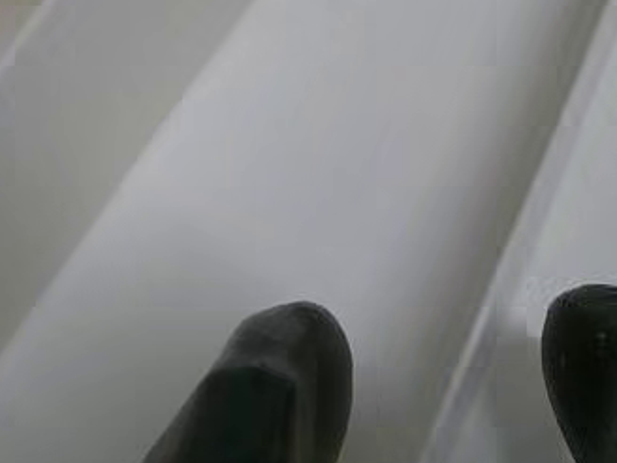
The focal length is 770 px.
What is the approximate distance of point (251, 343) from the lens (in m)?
0.082

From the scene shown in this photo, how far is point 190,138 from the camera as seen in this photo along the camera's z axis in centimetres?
15.6

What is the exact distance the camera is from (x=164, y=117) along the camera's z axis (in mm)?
160

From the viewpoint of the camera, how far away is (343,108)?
6.17 inches

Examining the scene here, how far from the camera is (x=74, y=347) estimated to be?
0.444ft

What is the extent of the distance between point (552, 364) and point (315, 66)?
0.092 m

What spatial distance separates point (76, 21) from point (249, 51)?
39mm

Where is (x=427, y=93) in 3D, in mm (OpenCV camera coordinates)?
(24, -28, 156)

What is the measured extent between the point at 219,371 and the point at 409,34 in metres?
0.111

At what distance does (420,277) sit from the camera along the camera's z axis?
130 millimetres

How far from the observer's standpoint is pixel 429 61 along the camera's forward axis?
0.527 feet

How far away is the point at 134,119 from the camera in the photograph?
0.155m

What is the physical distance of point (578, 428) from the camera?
0.285 feet

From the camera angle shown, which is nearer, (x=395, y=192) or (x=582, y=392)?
(x=582, y=392)

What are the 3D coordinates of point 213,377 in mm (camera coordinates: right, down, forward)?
(-9, 14, 73)

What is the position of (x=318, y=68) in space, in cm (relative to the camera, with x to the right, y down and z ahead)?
(0.3, -3.4, 16.3)

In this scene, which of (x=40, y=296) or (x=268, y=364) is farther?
(x=40, y=296)

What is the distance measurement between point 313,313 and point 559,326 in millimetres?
31

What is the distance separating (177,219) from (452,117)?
0.186 ft
